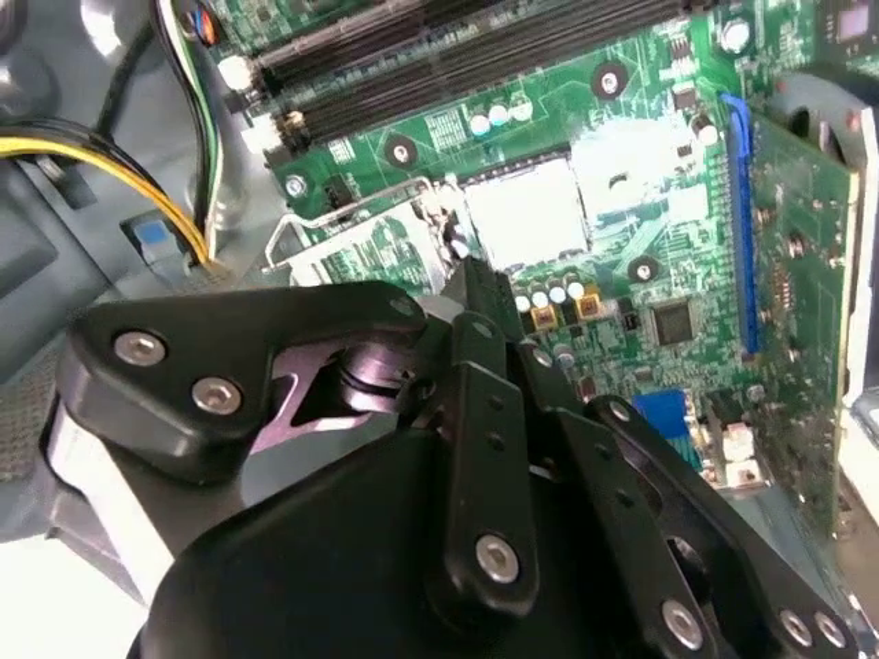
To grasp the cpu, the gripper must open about 4 cm.
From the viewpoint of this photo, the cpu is 20 cm away.
